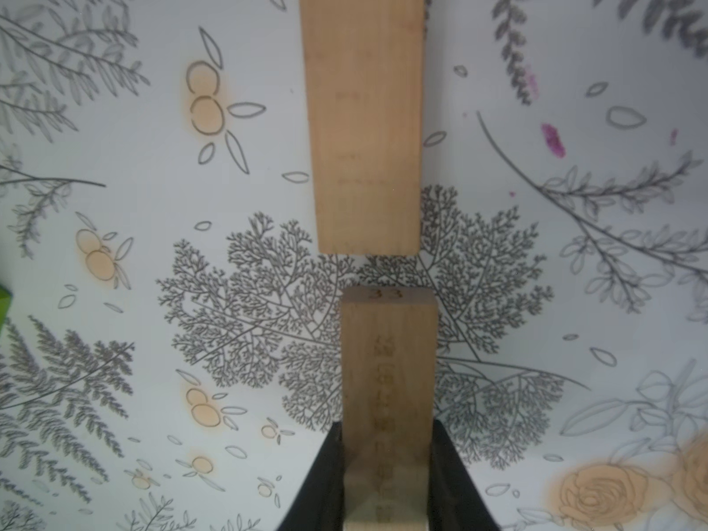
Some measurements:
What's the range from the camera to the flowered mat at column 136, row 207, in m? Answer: 0.099
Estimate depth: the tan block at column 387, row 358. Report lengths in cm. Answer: 7.5
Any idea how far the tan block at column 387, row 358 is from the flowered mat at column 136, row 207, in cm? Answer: 8.8
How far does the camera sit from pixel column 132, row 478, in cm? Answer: 13.7
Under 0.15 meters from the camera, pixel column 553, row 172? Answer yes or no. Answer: Yes.
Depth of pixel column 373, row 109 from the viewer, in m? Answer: 0.063
